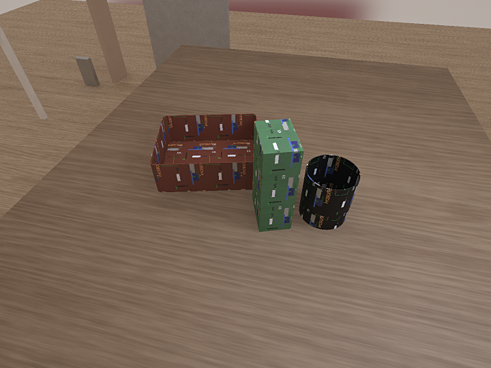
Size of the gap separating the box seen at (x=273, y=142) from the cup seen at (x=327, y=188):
24 mm
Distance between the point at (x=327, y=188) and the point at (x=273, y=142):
115 mm
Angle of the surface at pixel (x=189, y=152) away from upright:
90°
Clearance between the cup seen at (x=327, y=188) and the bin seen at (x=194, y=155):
85 mm
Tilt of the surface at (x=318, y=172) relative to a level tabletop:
90°
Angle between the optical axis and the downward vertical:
46°
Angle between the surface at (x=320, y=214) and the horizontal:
89°
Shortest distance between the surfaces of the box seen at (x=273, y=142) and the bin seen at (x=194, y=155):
24 mm
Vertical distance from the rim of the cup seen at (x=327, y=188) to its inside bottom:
95 mm
